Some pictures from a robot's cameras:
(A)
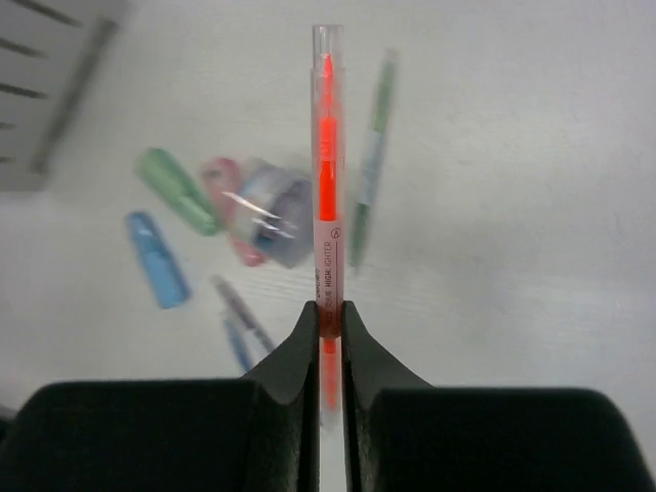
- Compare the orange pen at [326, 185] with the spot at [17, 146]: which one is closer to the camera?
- The orange pen at [326, 185]
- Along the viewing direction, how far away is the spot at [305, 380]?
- 3.1 inches
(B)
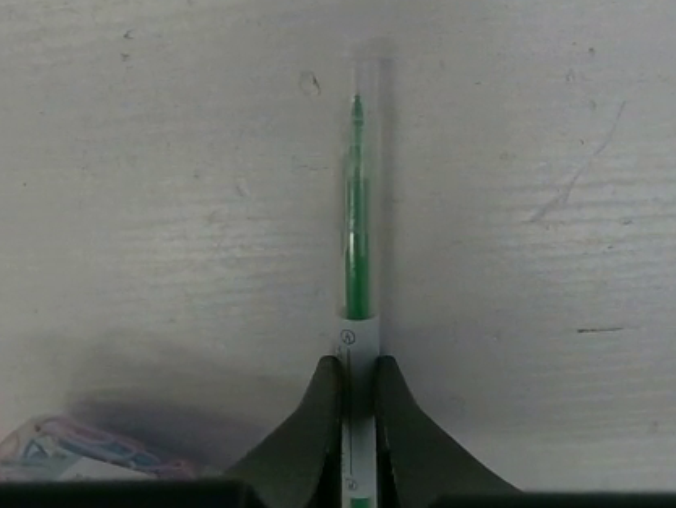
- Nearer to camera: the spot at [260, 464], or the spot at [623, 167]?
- The spot at [260, 464]
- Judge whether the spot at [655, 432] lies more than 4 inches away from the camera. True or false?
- True
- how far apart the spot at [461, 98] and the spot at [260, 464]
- 3.2 inches
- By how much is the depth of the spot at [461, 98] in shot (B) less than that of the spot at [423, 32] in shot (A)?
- 5.0 inches
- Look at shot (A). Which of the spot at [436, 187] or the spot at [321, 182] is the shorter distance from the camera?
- The spot at [321, 182]
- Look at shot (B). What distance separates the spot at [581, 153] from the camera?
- 5.0 inches
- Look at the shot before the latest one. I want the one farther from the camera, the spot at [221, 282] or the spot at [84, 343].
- The spot at [84, 343]
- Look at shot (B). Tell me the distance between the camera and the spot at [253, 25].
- 5.0 inches
